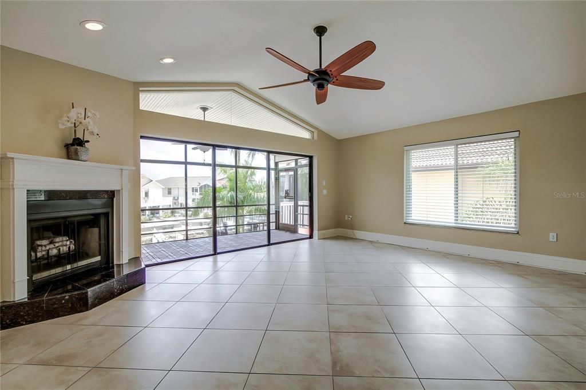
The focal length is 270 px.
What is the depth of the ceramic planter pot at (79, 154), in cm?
311.3
